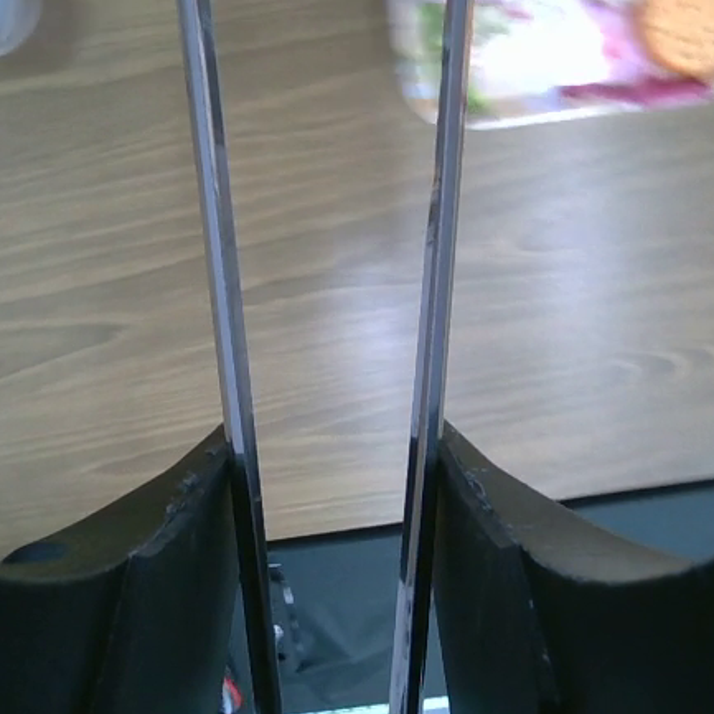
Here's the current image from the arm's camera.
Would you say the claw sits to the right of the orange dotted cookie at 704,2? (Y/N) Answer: N
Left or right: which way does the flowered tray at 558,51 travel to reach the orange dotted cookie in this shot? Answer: right
